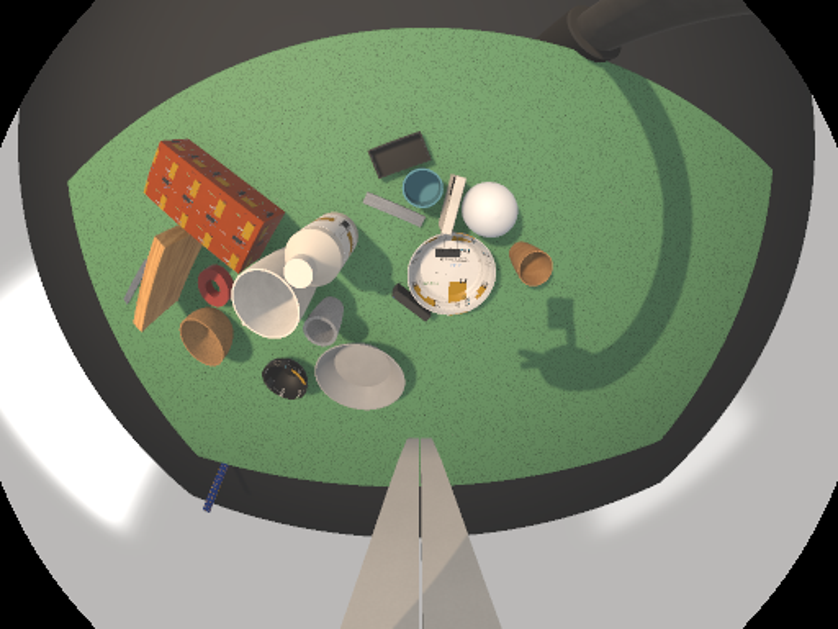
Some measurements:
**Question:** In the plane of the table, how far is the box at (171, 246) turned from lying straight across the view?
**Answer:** 41 deg.

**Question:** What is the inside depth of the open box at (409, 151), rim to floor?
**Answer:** 0.4 inches.

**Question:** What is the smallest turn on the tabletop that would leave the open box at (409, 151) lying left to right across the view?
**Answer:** 20 deg.

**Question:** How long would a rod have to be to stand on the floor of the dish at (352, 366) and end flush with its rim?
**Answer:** 1.3 inches.

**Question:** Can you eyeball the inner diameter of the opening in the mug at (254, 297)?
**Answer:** 3.5 inches.

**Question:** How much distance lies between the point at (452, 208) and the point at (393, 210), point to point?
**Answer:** 3.2 inches.

